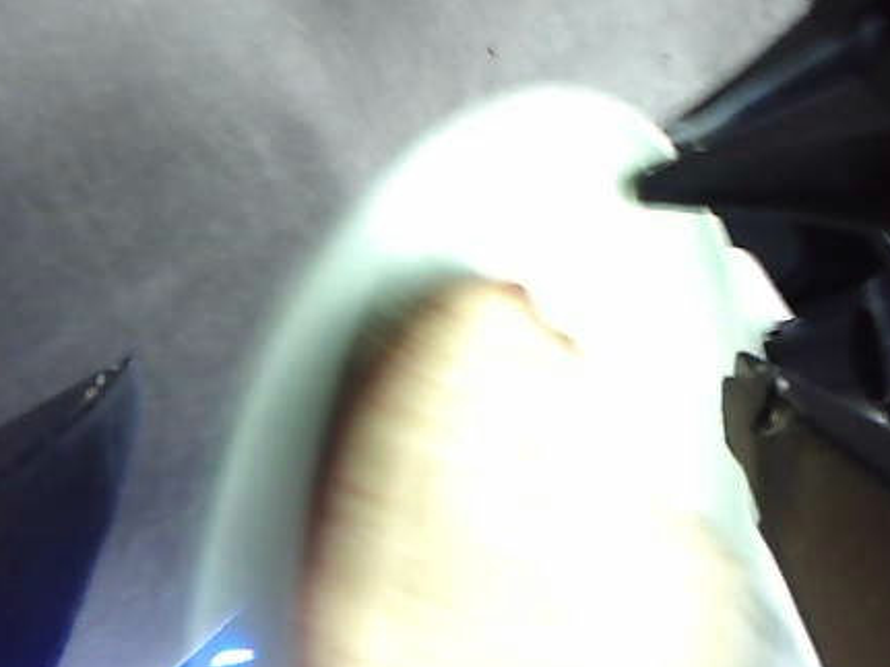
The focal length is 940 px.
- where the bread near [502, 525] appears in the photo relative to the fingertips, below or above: below
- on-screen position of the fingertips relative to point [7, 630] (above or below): above
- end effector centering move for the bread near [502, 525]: right 1.1 cm, down 3.4 cm
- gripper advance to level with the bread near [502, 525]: 1.2 cm
